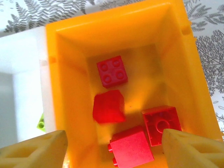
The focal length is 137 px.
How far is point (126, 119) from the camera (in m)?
0.177
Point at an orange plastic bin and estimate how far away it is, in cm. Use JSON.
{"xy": [70, 73], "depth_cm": 13.3}
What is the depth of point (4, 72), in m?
0.192
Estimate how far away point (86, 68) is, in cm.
18.3
